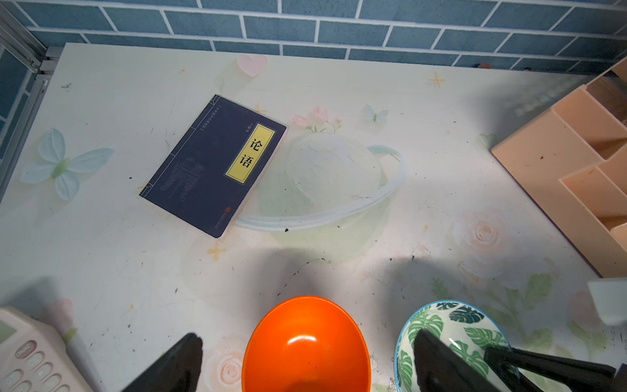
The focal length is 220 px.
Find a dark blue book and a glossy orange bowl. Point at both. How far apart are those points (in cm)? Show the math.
Dark blue book: at (201, 184), depth ≈ 30.0 cm
Glossy orange bowl: at (305, 350), depth ≈ 24.7 cm
Difference across the image ≈ 22.9 cm
Depth difference = 30.0 - 24.7 = 5.3 cm
Straight-line distance = √(difference across the image² + depth difference²) = √(22.9² + 5.3²) = 23.5 cm
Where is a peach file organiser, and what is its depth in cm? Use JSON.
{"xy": [565, 155], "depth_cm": 27.7}
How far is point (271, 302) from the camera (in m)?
0.272
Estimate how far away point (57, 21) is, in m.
0.354
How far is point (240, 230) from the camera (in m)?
0.294
